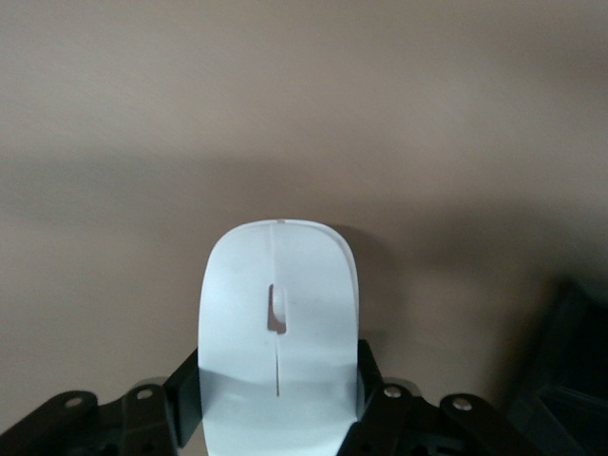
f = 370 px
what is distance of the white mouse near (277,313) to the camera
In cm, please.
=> 12.3 cm.
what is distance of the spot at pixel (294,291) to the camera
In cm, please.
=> 12.4 cm.
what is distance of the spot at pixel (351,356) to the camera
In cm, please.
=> 12.6 cm.
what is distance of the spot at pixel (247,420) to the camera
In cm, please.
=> 12.6 cm.
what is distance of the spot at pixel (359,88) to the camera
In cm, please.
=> 14.1 cm.
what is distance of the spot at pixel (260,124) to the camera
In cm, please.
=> 14.5 cm.
